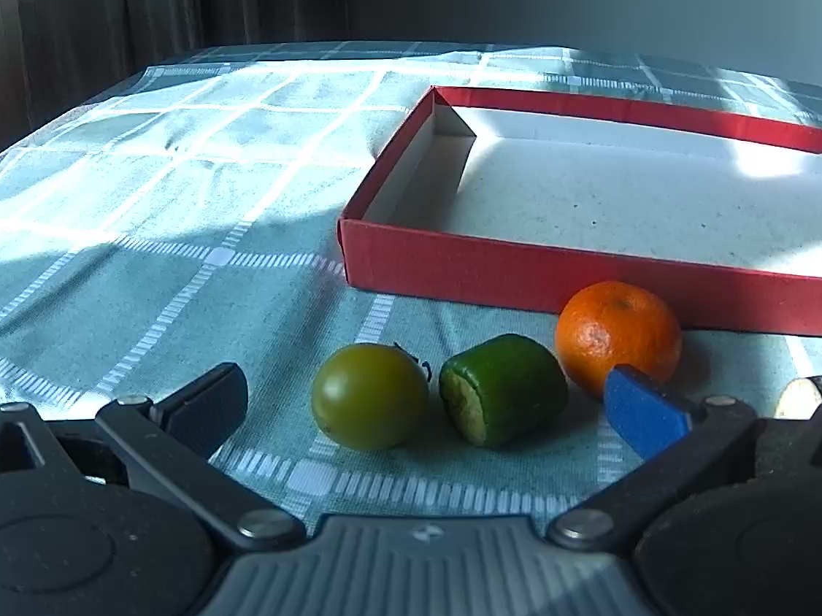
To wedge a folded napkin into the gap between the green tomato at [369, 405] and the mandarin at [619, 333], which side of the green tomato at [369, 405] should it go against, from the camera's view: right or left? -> right
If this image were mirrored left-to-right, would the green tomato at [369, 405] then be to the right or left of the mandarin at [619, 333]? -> right
